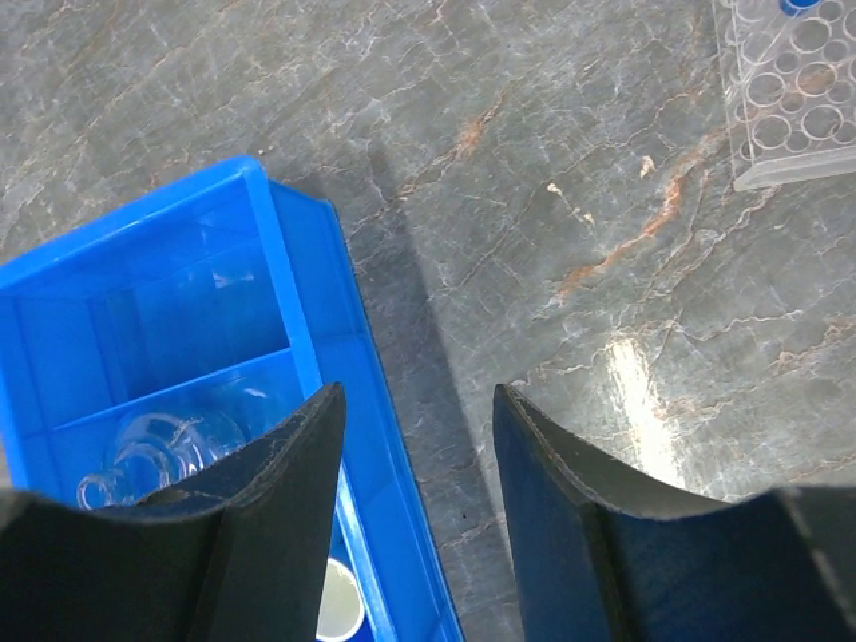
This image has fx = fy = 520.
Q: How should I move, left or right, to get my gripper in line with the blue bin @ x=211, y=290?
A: left
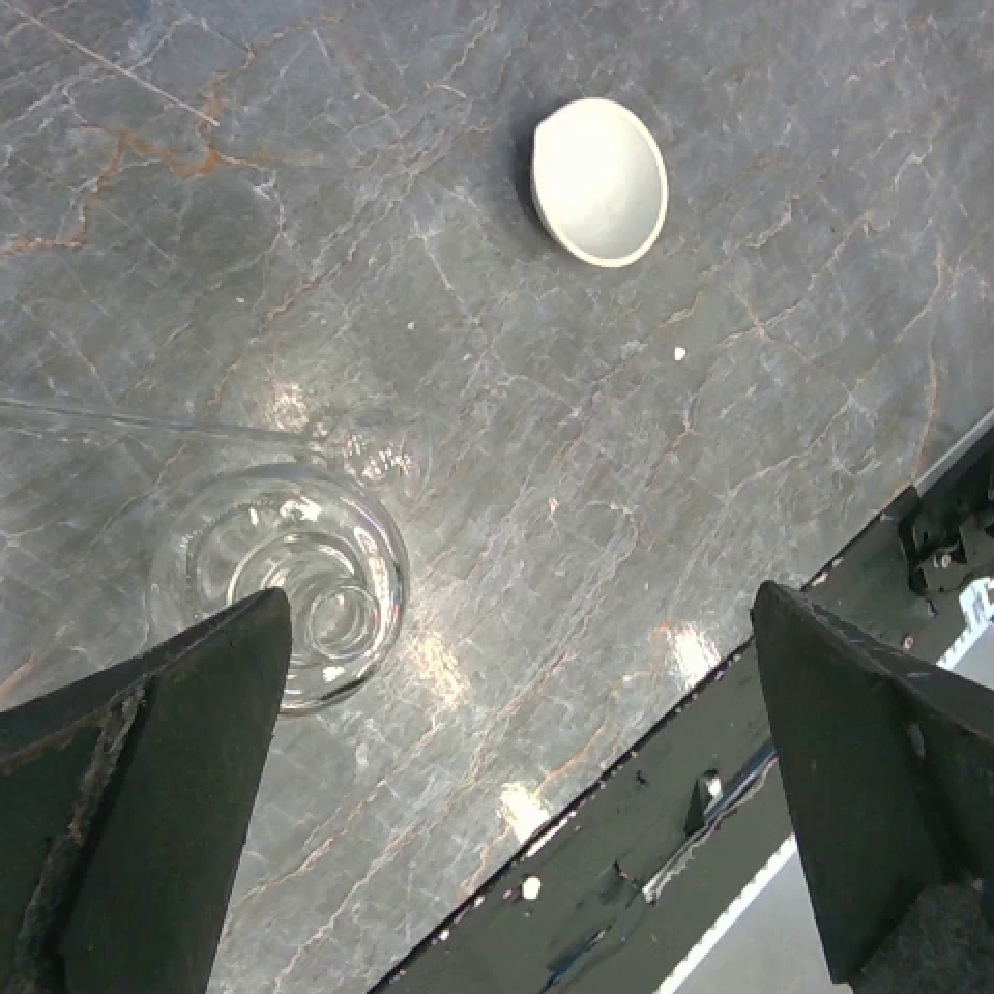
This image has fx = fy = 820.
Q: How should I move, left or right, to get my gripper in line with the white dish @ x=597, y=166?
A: right
